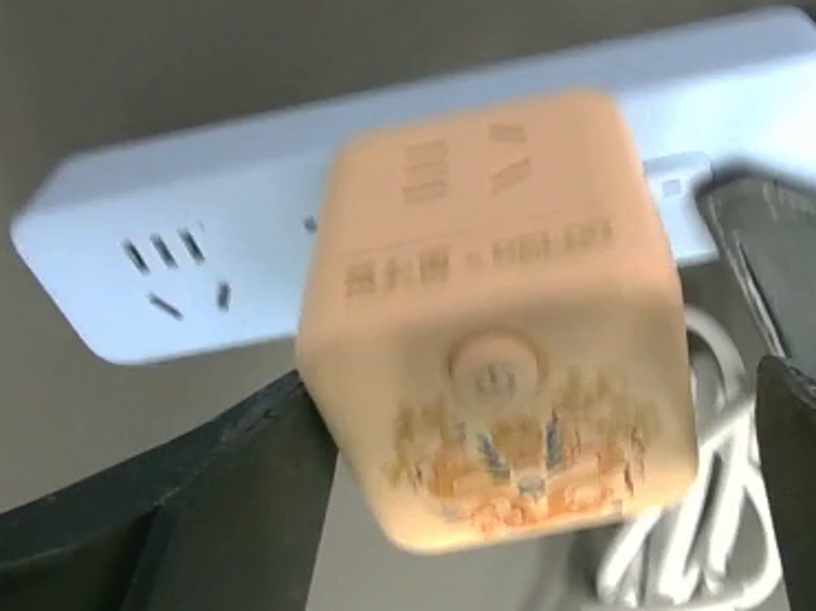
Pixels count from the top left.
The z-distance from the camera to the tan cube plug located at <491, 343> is 0.12 m.
